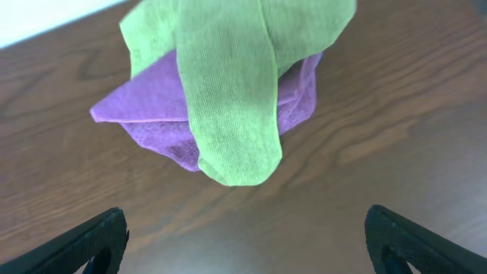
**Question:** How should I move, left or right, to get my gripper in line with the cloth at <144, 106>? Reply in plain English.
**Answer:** Left, that's it.

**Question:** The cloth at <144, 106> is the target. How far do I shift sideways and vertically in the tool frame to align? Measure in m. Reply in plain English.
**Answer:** You'd move 0.12 m left and 0.02 m down.

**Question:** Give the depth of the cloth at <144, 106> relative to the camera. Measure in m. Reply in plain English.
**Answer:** Somewhere near 0.30 m.

